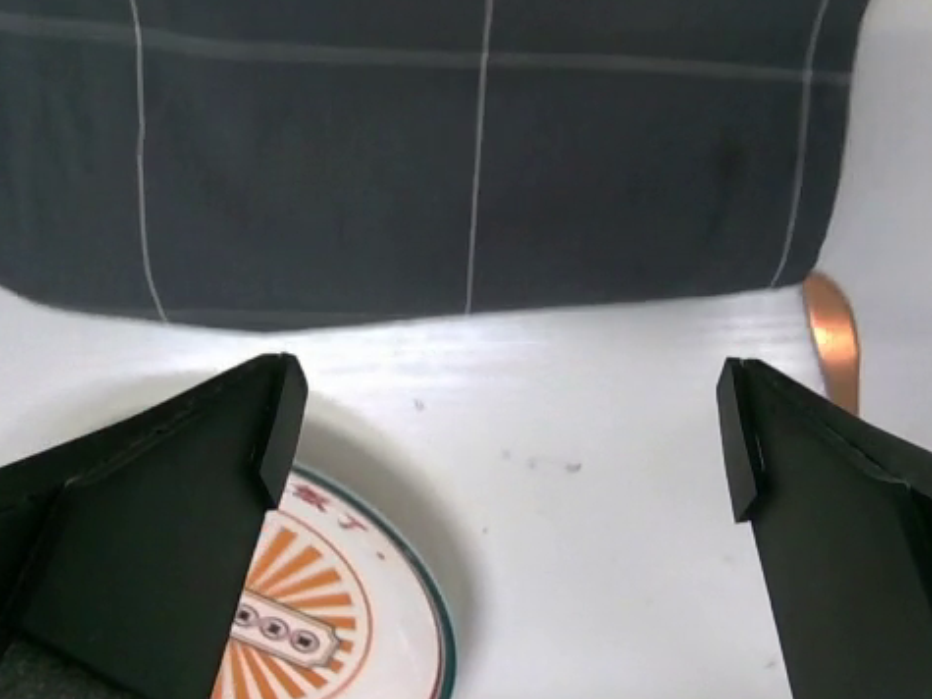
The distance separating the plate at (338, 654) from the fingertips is 25 cm.
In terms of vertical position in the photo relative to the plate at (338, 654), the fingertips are further up.
